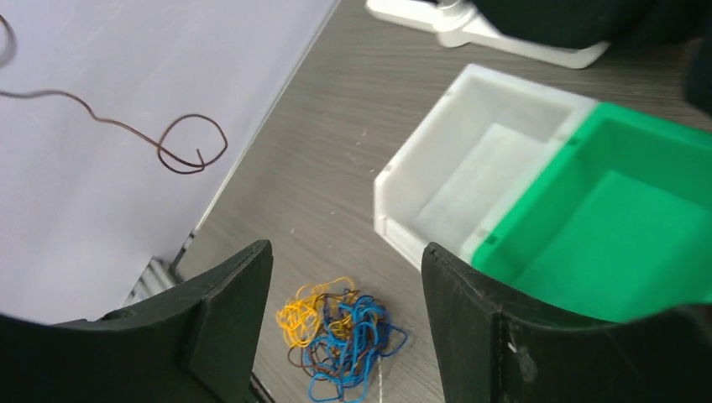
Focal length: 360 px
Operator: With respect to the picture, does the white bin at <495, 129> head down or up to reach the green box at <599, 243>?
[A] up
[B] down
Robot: B
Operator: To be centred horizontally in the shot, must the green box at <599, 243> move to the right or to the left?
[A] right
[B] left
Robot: B
